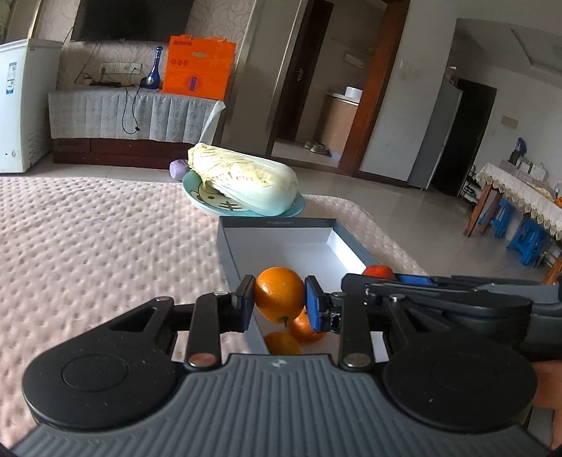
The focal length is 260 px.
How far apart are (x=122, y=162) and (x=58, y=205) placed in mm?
1383

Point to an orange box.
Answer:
[198,66]

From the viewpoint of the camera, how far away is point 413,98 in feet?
7.61

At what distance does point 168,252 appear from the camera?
0.949 feet

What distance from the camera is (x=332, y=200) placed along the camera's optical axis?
564 millimetres

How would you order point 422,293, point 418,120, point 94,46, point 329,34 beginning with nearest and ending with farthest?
1. point 422,293
2. point 94,46
3. point 418,120
4. point 329,34

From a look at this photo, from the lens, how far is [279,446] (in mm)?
35

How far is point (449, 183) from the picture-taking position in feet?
11.38

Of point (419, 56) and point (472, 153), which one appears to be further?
point (472, 153)

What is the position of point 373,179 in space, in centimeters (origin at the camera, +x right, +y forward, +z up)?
(102.1, 273.4, 45.4)

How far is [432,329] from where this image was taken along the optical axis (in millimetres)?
75

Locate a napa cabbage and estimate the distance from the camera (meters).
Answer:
(242,182), 0.383 meters

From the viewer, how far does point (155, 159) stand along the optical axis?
151.3 cm

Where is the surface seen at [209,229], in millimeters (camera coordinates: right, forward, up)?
(-98, 352, -12)

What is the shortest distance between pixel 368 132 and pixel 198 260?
2475 mm

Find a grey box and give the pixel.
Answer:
(232, 255)

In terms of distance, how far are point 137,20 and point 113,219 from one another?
1.86 metres

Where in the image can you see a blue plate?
[207,205]

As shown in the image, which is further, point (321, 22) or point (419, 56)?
point (321, 22)

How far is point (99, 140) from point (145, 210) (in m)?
1.44

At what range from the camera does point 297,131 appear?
11.063 ft
